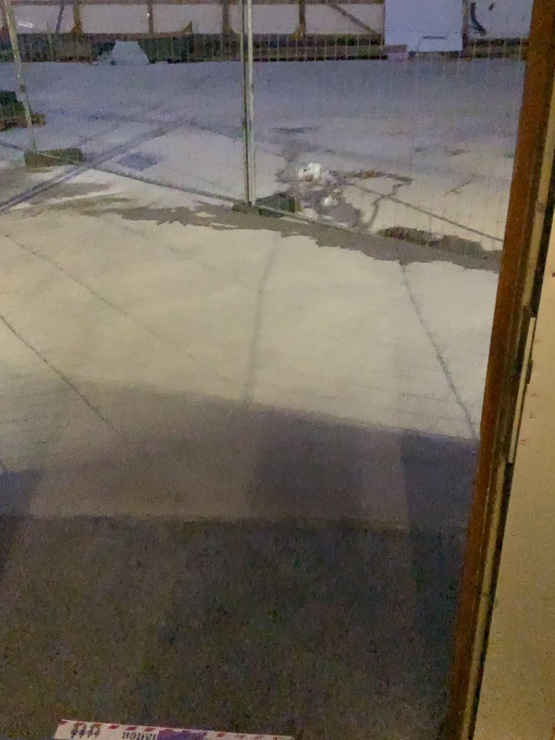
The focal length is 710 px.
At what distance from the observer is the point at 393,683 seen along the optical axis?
1698mm

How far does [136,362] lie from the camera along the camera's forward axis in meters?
3.50

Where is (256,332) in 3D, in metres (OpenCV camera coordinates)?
(-0.11, -0.20, 3.83)

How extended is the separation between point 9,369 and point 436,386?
205cm

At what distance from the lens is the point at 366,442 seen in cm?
272

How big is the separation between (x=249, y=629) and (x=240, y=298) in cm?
272

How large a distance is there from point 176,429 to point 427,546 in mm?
1150

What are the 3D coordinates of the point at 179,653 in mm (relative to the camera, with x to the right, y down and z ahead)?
(-246, 715, 1800)

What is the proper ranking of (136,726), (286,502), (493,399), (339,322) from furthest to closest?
1. (339,322)
2. (286,502)
3. (136,726)
4. (493,399)

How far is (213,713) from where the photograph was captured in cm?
164

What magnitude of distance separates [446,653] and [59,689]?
3.10 feet

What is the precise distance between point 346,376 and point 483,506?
7.22ft

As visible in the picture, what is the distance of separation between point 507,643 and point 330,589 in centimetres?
89

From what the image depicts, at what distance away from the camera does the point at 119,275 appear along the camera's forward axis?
4849 millimetres

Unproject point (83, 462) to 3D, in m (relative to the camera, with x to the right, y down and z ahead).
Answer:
(-0.72, 0.34, 2.63)

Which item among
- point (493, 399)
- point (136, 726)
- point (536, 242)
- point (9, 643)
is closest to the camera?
point (536, 242)

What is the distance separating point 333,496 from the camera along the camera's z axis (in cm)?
240

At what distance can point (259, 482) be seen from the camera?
2489 millimetres

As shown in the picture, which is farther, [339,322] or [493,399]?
[339,322]

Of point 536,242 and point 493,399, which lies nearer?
point 536,242

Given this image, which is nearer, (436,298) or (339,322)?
(339,322)

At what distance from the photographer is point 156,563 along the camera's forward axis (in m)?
2.11

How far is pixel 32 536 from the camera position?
87.8 inches
